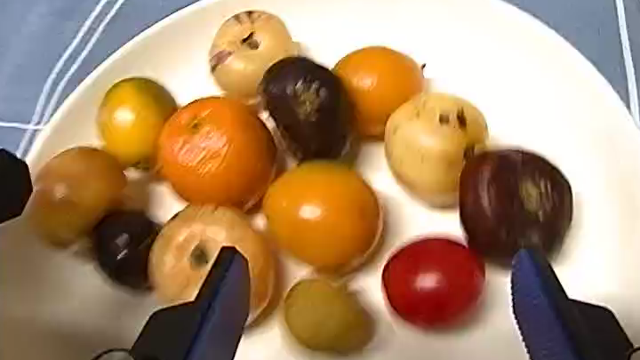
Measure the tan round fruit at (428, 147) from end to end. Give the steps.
True size ≈ 3.6 cm
Edges: (408, 190), (453, 96)
Size in pixels = √((453 − 408)² + (190 − 96)²) = 104 px
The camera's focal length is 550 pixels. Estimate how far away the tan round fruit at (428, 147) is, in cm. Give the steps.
Depth = focal length × true size ÷ size in pixels = 550 × 3.6 ÷ 104 = 19.0 cm
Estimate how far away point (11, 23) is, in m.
0.326
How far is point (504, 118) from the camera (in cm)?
21.3
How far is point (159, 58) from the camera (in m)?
0.242
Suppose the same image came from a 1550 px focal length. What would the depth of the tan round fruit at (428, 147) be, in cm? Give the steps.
Depth = focal length × true size ÷ size in pixels = 1550 × 3.6 ÷ 104 = 53.7 cm
